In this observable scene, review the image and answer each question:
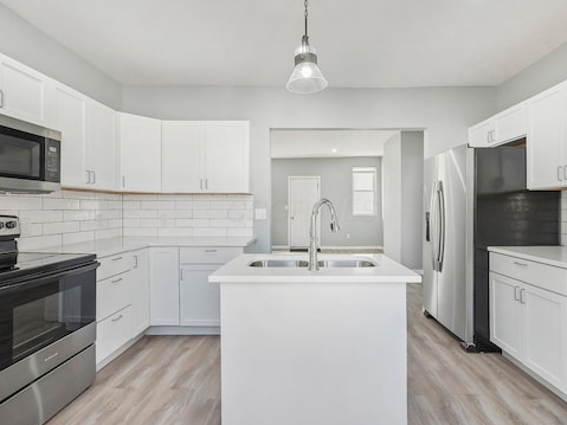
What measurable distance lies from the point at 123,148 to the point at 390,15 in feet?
8.60

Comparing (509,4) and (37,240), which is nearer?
(509,4)

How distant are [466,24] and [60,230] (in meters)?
3.57

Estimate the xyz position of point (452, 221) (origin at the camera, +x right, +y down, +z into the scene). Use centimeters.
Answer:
(153, 8, 301)

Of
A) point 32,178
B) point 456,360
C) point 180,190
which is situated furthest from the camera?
point 180,190

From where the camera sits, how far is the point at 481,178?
2.74 meters

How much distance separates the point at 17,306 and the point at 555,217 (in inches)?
147

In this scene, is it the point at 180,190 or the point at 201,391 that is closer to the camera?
the point at 201,391

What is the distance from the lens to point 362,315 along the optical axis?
1614 millimetres

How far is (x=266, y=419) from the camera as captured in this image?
65.0 inches

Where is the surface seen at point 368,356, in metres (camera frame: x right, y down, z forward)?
(0.41, 0.68, 1.61)

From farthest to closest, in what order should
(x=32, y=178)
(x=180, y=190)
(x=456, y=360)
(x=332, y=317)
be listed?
(x=180, y=190) → (x=456, y=360) → (x=32, y=178) → (x=332, y=317)

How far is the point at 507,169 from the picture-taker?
2.73 m

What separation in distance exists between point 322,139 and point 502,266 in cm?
474

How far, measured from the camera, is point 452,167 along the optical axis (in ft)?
9.88

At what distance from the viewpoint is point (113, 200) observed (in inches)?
146

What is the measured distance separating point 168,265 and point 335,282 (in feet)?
6.93

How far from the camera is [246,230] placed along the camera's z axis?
385 cm

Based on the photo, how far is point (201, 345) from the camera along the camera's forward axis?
308cm

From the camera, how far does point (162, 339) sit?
10.7 feet

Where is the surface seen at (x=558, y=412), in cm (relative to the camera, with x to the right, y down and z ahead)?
(161, 117, 193)

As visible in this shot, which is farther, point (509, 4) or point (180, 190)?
point (180, 190)

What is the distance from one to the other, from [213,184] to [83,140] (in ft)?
3.85
